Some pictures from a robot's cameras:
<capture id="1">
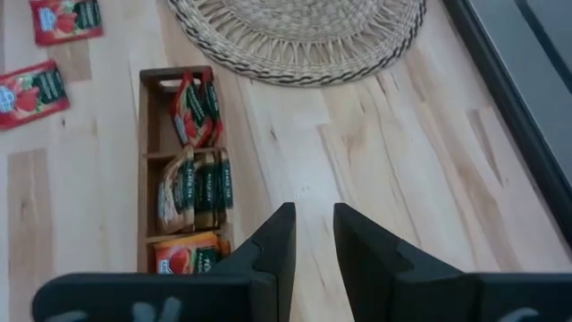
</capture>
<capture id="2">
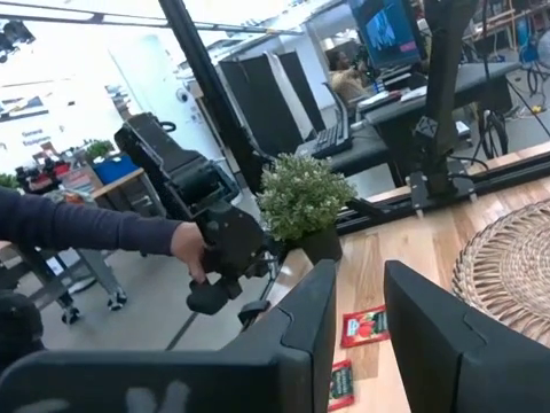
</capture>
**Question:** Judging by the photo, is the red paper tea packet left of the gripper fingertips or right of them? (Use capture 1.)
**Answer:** left

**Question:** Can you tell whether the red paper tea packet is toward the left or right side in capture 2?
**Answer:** right

